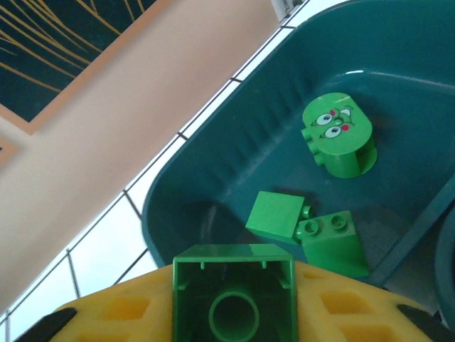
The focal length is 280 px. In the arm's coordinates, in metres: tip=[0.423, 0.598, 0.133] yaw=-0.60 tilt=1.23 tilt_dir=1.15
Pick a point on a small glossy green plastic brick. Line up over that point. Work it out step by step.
Small glossy green plastic brick: pixel (217, 288)
Spot straight below the gripper: (233, 277)
Gap right in the picture ≈ 0.002 m
Gap up in the picture ≈ -0.008 m
Picture right, in the arm's axes = (cos(yaw), sin(yaw)) = (cos(-0.60), sin(-0.60)) = (0.825, -0.565)
Picture up, in the arm's axes = (-sin(yaw), cos(yaw)) = (0.565, 0.825)
Move = gap right × picture right + gap up × picture up = 0.002 × (0.825, -0.565) + (-0.008) × (0.565, 0.825) = (-0.003, -0.008) m
New position = tip + move = (0.423, 0.598) + (-0.003, -0.008) = (0.420, 0.590) m
Length of the move = √((-0.003)² + (-0.008)²) = 0.009 m
Lined up to begin with (within 0.02 m)? 0.009 < 0.02, so yes
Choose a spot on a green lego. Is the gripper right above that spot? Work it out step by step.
Green lego: pixel (337, 133)
Spot straight below the gripper: (233, 277)
Gap right in the picture ≈ 0.049 m
Gap up in the picture ≈ 0.114 m
Picture right, in the arm's axes = (cos(yaw), sin(yaw)) = (cos(-0.60), sin(-0.60)) = (0.825, -0.565)
Picture up, in the arm's axes = (-sin(yaw), cos(yaw)) = (0.565, 0.825)
Move = gap right × picture right + gap up × picture up = 0.049 × (0.825, -0.565) + 0.114 × (0.565, 0.825) = (0.105, 0.066) m
New position = tip + move = (0.423, 0.598) + (0.105, 0.066) = (0.528, 0.664) m
Length of the move = √(0.105² + 0.066²) = 0.124 m
Lined up (within 0.02 m)? 0.124 ≥ 0.02, so no
